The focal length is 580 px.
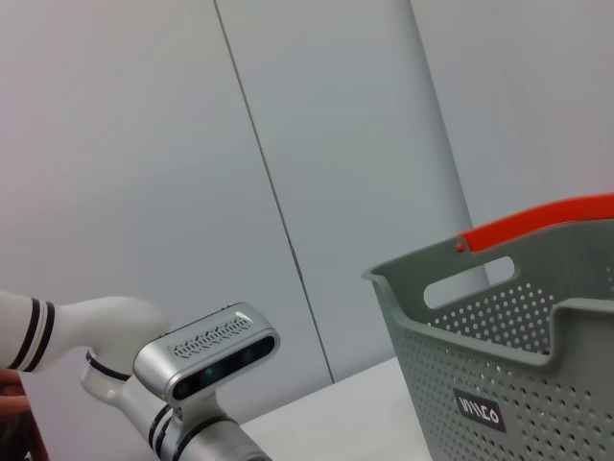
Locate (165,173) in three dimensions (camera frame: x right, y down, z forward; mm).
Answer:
(-202, -82, 798)

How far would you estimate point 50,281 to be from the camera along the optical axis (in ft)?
2.483

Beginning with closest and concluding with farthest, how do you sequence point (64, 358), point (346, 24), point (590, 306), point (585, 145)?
1. point (590, 306)
2. point (585, 145)
3. point (64, 358)
4. point (346, 24)

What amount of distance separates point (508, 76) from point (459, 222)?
271mm

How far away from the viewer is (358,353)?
2.953ft

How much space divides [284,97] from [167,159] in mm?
192

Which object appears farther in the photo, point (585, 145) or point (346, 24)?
point (346, 24)

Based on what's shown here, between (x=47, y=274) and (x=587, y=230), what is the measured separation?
2.114 ft

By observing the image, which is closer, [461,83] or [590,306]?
[590,306]

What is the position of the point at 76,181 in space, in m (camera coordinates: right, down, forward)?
(-0.308, -0.068, 0.763)

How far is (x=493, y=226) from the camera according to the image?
24.52 inches

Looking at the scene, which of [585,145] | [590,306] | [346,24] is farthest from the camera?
[346,24]

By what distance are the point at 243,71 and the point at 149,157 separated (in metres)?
0.179

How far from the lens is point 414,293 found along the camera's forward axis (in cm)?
58.9

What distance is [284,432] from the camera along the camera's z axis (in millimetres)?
733

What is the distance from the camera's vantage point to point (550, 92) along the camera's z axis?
68.9 cm

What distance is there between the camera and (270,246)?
33.49 inches

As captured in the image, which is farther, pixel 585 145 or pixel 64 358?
pixel 64 358

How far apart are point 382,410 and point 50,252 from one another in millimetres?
467

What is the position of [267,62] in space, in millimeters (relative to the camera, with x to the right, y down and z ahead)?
(-65, -244, 836)

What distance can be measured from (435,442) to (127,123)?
0.552m

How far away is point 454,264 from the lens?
0.606m

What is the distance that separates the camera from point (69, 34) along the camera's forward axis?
75.3cm
